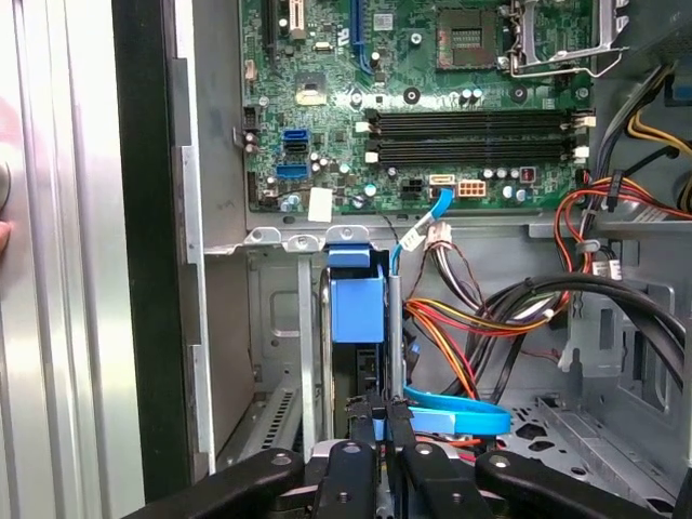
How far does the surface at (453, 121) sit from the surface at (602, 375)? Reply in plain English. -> The real-world distance between the surface at (602, 375) and the surface at (453, 121) is approximately 19.6 cm.
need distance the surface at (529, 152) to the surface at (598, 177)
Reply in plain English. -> The surface at (529, 152) and the surface at (598, 177) are 5.0 cm apart.
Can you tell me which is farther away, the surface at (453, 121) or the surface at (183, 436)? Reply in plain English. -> When the surface at (453, 121) and the surface at (183, 436) are compared by camera distance, the farther is the surface at (453, 121).
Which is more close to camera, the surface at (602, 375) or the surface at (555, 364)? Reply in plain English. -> Of the surface at (555, 364) and the surface at (602, 375), the one nearer the lens is the surface at (602, 375).
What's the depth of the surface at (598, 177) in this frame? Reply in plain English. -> The distance from the camera to the surface at (598, 177) is 29.3 cm.
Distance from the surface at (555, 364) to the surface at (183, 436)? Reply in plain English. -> Taking depth into account, the surface at (183, 436) and the surface at (555, 364) are 28.0 cm apart.
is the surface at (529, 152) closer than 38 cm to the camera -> Yep
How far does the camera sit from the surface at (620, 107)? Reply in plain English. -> Measured from the camera, the surface at (620, 107) is 30.6 cm away.
